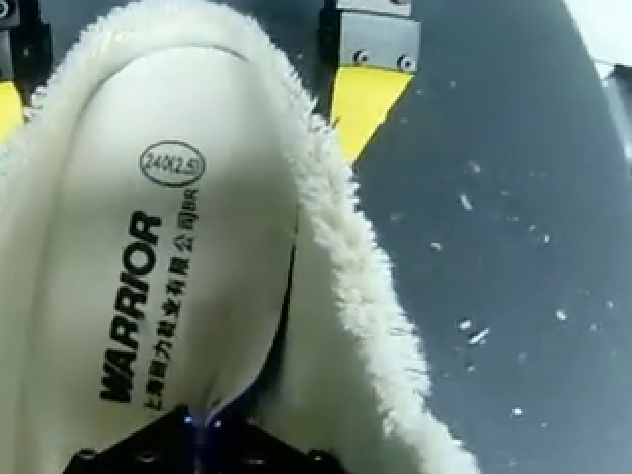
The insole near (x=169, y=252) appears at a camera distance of 10.0 centimeters.
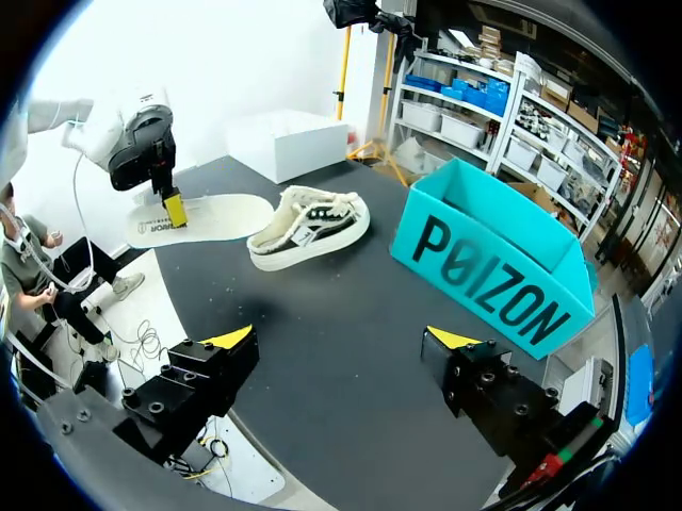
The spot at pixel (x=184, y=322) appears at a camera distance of 29.5 centimeters.
